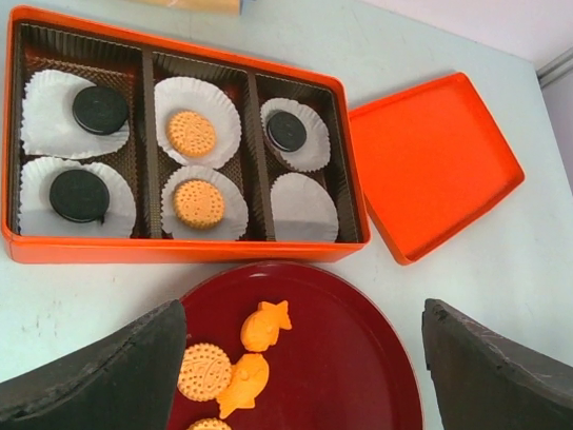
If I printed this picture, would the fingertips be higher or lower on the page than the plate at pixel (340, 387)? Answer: higher
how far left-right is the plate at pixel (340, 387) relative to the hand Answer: right by 3.5 cm
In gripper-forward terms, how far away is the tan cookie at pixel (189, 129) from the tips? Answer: ~29.8 cm
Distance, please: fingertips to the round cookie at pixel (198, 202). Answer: ~30.5 cm
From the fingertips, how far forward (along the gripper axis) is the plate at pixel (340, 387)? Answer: ~10.8 cm
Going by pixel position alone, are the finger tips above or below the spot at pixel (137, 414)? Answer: above
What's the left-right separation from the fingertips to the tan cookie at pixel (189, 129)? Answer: left by 11.5 cm
